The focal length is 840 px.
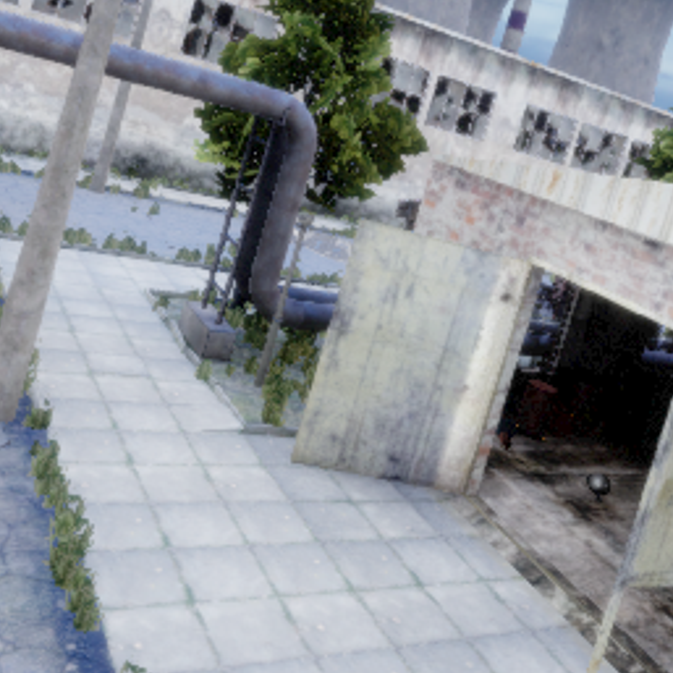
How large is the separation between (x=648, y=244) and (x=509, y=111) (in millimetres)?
32230

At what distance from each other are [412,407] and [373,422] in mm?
646

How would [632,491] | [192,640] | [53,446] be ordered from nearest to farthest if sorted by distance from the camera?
[192,640], [53,446], [632,491]

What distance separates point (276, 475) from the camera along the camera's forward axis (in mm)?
13221

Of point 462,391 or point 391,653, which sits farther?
point 462,391

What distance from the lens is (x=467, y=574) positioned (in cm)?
1194

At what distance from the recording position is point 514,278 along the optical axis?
1293 cm

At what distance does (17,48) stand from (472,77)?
97.1 feet

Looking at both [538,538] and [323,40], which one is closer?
[538,538]

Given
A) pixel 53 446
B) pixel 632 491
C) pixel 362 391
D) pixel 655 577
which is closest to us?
pixel 655 577

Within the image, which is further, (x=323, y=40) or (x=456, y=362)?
(x=323, y=40)

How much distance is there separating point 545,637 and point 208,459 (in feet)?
17.2

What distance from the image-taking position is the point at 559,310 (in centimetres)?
3179

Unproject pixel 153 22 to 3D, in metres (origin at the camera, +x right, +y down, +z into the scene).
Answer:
(-7.27, -12.56, 32.42)

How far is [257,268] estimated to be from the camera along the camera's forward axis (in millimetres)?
17005

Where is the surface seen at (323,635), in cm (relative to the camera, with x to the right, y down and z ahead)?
(-7, 309, 998)

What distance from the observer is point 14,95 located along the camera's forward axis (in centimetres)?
3156

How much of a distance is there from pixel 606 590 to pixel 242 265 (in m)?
9.45

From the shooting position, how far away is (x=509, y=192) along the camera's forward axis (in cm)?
1355

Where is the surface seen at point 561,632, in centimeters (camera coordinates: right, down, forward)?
(288, 357, 1121)

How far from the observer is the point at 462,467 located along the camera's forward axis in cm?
1381

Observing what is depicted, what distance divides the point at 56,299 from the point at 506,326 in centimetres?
966

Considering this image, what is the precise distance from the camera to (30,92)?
31727mm
